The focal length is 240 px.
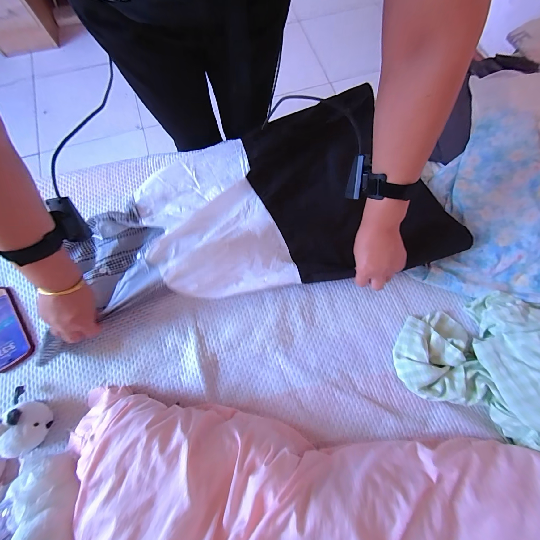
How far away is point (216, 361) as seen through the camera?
0.493 meters

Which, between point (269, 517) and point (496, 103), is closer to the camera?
point (269, 517)

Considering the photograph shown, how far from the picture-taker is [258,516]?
13.22 inches

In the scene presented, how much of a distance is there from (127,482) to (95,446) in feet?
0.240

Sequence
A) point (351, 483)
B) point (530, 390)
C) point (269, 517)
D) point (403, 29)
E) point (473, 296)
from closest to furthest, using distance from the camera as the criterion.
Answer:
point (403, 29) → point (269, 517) → point (351, 483) → point (530, 390) → point (473, 296)

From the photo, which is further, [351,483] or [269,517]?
[351,483]

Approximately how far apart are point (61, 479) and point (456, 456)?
63.8cm

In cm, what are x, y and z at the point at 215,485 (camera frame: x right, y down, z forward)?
(-8.1, 31.9, 36.1)

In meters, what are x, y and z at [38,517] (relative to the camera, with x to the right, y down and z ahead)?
(-0.327, 0.349, 0.344)

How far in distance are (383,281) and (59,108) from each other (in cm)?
210.8

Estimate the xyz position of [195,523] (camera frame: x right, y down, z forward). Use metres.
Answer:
(-0.103, 0.351, 0.337)

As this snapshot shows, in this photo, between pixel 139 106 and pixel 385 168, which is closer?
pixel 385 168

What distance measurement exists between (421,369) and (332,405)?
18.0cm

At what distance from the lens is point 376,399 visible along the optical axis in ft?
1.568

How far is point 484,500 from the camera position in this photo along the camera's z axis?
0.373 metres

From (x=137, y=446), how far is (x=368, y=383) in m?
0.414

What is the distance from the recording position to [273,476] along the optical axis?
360 millimetres

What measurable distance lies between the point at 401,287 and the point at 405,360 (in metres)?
0.157

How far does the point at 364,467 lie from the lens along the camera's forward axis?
0.391 meters

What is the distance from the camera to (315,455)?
41.0 centimetres

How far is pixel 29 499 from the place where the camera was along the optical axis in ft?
1.188

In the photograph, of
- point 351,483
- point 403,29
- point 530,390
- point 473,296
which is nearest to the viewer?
point 403,29

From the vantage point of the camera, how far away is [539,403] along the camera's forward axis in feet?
1.317
